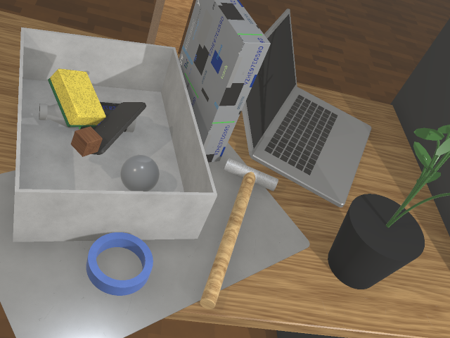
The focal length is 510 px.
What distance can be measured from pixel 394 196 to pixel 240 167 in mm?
382

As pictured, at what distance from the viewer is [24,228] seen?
30.12 inches

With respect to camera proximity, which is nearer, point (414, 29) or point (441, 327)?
point (441, 327)

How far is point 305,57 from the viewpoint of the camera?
3416mm

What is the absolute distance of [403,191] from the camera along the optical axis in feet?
3.851

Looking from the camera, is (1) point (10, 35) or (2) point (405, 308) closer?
(2) point (405, 308)

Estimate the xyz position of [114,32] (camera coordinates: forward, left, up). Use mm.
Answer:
(2925, 632, 781)

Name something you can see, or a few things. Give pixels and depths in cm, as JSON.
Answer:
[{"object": "phone", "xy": [117, 123], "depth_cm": 91.8}]

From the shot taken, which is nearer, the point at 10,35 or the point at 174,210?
the point at 174,210

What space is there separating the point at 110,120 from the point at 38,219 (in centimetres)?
25.4

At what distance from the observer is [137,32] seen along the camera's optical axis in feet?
9.829

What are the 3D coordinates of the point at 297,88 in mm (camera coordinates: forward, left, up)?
(1312, -186, 207)

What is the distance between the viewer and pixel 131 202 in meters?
0.777

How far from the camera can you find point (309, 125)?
121.5cm

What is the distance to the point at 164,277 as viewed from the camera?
82.2 cm

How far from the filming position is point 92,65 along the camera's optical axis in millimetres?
1047

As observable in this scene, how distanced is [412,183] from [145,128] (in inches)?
25.16

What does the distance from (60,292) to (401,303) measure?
0.603 m
